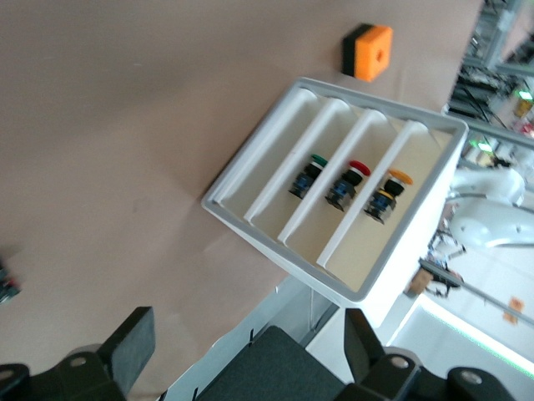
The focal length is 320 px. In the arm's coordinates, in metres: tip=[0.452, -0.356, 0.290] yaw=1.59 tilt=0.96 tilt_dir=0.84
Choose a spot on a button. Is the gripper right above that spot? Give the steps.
Button: at (386, 191)
Where the gripper would land: (46, 140)
Error right in the picture ~ 0.333 m
Error up in the picture ~ -0.134 m
Picture right, in the arm's axes = (cos(yaw), sin(yaw)) = (cos(1.59), sin(1.59)) = (-0.019, 1.000)
Picture up, in the arm's axes = (-sin(yaw), cos(yaw)) = (-1.000, -0.019)
Move = error right * picture right + error up * picture up = 0.333 * (-0.019, 1.000) + (-0.134) * (-1.000, -0.019) = (0.128, 0.336) m
Goal = tip + move = (0.452, -0.356) + (0.128, 0.336) = (0.580, -0.020) m
Length of the move = sqrt(0.128**2 + 0.336**2) = 0.360 m
Lined up (within 0.02 m)? 0.360 >= 0.02, so no
